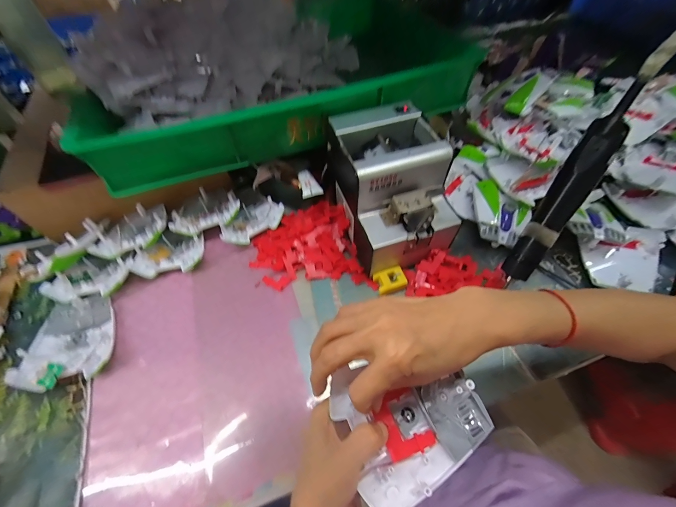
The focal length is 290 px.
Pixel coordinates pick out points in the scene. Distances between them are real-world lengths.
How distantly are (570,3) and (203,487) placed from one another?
1.34m

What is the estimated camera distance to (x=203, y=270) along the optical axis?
426mm

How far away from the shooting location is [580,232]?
0.39 metres

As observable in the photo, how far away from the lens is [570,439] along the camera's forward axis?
93.5 centimetres

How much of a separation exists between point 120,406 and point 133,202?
294mm

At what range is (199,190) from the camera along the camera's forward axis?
47.6cm

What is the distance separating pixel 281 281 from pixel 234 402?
0.16 m

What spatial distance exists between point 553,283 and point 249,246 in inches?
17.41

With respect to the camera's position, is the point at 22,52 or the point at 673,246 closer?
the point at 673,246

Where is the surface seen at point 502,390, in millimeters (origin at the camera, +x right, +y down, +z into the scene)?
(192, 161, 338)

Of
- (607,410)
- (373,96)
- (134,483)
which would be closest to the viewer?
(134,483)

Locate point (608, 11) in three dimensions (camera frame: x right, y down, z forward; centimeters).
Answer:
(71.0, -63.5, 75.8)

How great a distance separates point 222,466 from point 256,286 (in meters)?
0.21

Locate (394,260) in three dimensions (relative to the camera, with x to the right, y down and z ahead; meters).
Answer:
(0.078, 0.010, 0.405)

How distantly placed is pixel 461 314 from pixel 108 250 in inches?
18.09

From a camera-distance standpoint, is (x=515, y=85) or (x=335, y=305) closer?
(x=335, y=305)

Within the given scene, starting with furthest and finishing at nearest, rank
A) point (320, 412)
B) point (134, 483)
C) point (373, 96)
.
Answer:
point (373, 96) > point (134, 483) > point (320, 412)

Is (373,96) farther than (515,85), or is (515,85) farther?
(515,85)

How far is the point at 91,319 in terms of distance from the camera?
1.238 feet

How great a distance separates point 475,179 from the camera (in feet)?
1.57

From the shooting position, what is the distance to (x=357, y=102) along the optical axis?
39.5 centimetres

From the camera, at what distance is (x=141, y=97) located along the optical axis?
390 millimetres

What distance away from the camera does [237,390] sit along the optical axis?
0.34 metres
